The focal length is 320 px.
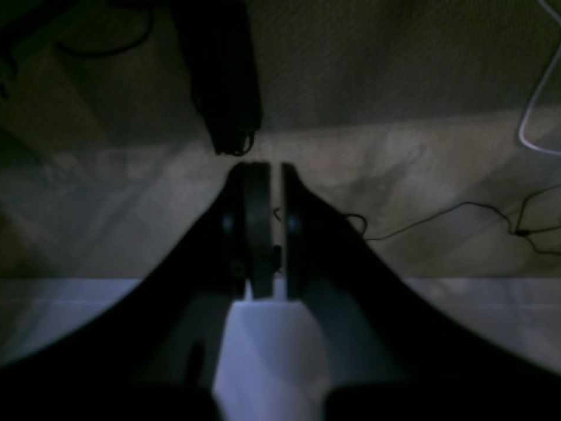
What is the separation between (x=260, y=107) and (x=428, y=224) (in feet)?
1.928

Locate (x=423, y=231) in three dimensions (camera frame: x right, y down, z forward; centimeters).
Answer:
(41.3, 6.2, 93.6)

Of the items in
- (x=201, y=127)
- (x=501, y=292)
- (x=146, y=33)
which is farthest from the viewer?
(x=501, y=292)

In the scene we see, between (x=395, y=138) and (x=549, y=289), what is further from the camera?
(x=549, y=289)

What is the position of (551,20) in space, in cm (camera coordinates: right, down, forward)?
(44.3, -31.0, 52.5)

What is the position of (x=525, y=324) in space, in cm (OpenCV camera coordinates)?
(77.5, 36.2, 102.2)

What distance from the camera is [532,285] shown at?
3.611 ft

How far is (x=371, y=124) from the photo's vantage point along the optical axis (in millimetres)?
681

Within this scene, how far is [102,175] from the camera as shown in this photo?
30.15 inches

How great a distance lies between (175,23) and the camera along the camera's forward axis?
48.8cm

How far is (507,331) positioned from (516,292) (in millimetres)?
153

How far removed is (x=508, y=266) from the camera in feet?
3.451

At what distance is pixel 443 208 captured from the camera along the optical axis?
866mm

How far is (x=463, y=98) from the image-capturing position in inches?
24.94

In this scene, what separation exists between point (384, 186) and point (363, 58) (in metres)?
0.331

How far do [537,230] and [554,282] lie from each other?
0.333 m

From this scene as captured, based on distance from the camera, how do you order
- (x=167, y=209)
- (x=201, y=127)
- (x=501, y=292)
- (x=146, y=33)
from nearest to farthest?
(x=146, y=33), (x=201, y=127), (x=167, y=209), (x=501, y=292)

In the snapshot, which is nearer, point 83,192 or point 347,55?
point 347,55

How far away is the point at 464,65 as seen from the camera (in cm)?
58.5

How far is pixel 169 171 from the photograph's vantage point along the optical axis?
0.753 m

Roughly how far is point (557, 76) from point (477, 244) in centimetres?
52.0

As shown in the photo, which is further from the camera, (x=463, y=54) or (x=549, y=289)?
(x=549, y=289)

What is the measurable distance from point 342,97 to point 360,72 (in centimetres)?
5.7
